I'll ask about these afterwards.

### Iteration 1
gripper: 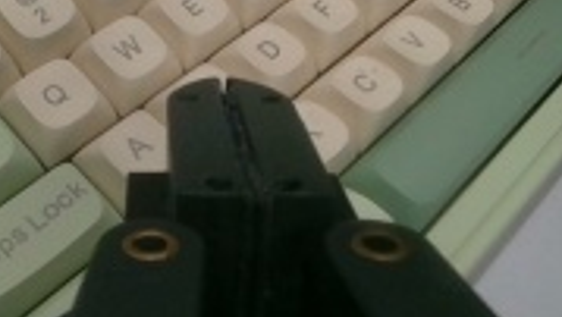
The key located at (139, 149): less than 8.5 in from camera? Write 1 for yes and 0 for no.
1

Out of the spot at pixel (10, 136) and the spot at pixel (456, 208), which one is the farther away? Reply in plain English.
The more distant is the spot at pixel (456, 208).

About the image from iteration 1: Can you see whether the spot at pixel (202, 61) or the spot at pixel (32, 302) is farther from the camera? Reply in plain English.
The spot at pixel (202, 61) sits farther back.


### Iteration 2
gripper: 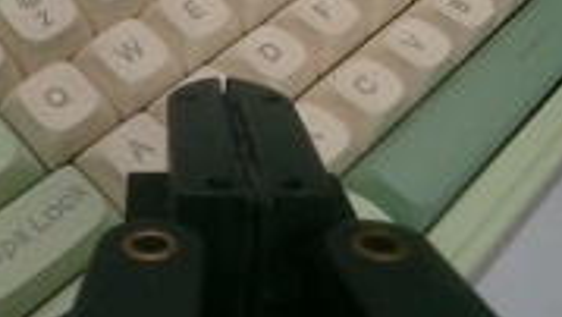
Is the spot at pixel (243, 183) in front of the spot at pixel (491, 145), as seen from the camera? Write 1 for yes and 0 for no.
1

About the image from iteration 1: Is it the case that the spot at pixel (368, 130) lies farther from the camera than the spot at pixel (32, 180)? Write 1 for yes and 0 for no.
1

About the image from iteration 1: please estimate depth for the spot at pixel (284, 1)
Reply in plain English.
Maybe 6.4 in.

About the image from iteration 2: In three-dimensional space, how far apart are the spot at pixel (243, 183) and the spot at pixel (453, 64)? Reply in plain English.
Just about 4.0 in.

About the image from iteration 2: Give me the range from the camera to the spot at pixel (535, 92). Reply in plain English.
6.4 in from the camera.

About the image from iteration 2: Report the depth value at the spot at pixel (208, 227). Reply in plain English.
It's 2.9 in away.

